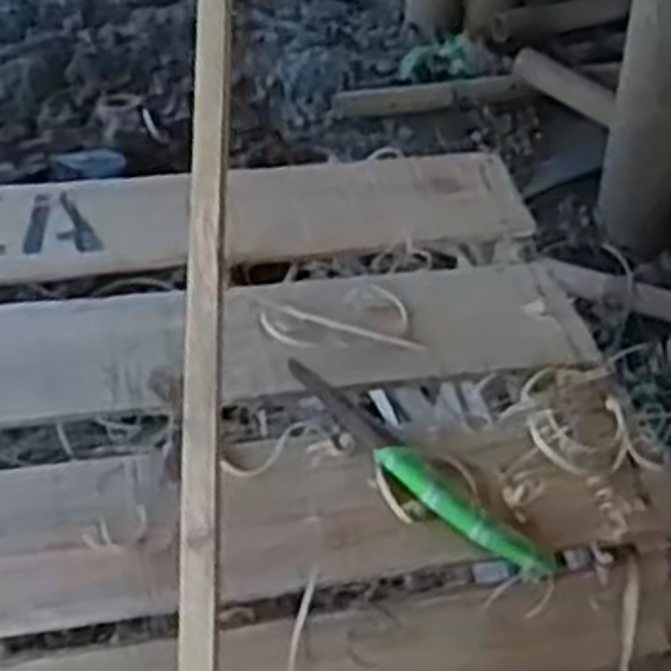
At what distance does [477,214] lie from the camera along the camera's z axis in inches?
30.63

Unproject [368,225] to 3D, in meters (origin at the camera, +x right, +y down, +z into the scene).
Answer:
(0.021, -0.070, 0.760)

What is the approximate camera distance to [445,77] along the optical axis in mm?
1498

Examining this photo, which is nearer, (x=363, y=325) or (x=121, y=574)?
(x=121, y=574)

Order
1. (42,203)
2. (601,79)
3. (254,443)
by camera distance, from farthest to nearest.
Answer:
(601,79) > (42,203) > (254,443)

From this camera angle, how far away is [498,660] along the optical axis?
0.60 meters

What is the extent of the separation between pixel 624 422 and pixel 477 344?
9.9 cm

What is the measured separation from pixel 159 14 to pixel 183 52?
10.6 centimetres

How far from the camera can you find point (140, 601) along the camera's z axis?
547 millimetres

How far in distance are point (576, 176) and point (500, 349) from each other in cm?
77.0

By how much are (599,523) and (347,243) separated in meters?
0.26

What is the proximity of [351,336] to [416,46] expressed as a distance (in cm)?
103.3

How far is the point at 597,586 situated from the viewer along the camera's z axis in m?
0.58

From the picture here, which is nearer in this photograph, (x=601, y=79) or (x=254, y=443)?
(x=254, y=443)

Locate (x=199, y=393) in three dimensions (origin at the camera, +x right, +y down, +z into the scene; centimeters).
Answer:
(-3.3, 1.4, 28.7)

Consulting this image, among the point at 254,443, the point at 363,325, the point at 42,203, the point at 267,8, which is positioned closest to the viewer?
the point at 254,443

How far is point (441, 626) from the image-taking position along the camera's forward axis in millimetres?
584

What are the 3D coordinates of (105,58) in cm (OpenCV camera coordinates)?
(-30.6, -37.0, 157.1)

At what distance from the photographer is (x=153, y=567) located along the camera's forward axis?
0.56 m

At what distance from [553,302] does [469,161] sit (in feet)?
0.50

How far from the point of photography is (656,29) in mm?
1215

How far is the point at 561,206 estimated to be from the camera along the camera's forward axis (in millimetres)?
1410

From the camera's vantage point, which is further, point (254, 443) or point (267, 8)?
point (267, 8)
